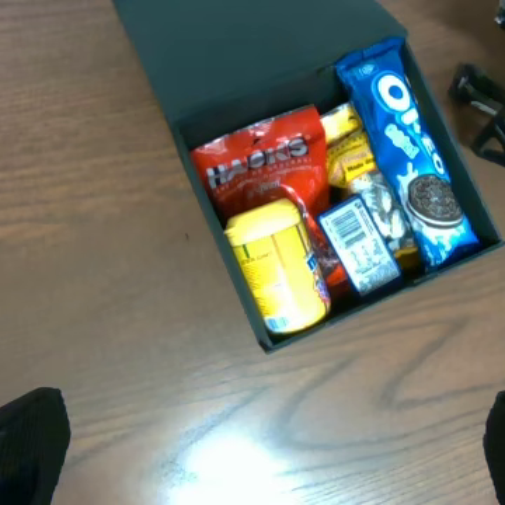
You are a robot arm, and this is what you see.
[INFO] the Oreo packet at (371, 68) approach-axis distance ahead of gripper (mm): 294
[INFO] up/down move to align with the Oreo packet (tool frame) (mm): 47 up
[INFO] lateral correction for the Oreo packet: right
